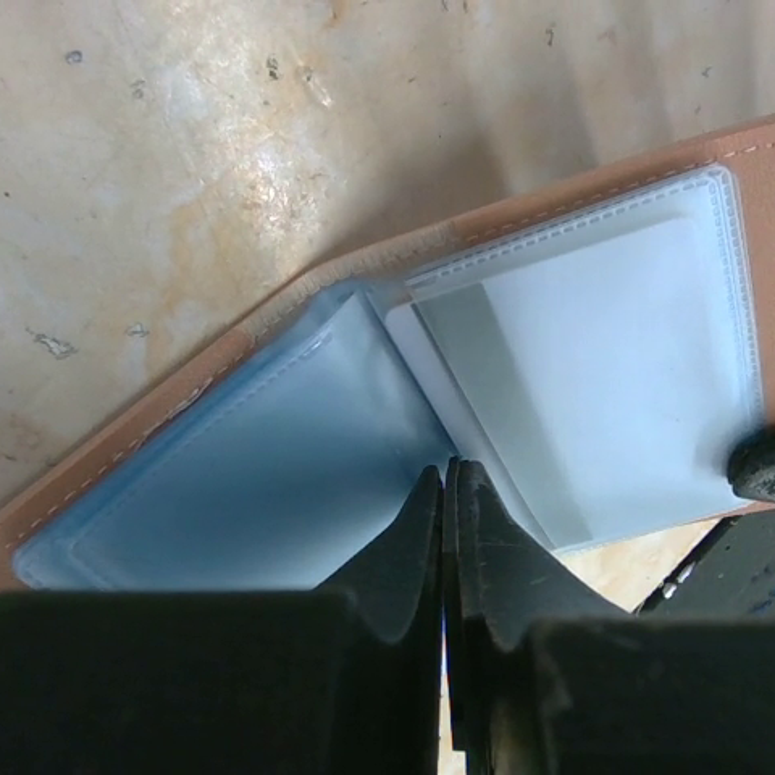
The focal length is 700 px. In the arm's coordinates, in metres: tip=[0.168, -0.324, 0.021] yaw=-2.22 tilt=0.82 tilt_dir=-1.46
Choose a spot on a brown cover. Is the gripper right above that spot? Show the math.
Brown cover: pixel (769, 149)
Going straight down, the gripper lands at: (428, 462)
Gap right in the picture ≈ 0.025 m
Gap up in the picture ≈ 0.067 m
Picture right, in the arm's axes = (cos(yaw), sin(yaw)) = (cos(-2.22), sin(-2.22)) = (-0.605, -0.797)
Picture up, in the arm's axes = (-sin(yaw), cos(yaw)) = (0.797, -0.605)
Move = gap right * picture right + gap up * picture up = 0.025 * (-0.605, -0.797) + 0.067 * (0.797, -0.605) = (0.038, -0.060) m
Target = tip + move = (0.168, -0.324) + (0.038, -0.060) = (0.206, -0.384) m
Distance to move = sqrt(0.038^2 + (-0.060)^2) = 0.071 m
Lined up (within 0.02 m)? 0.071 >= 0.02, so no
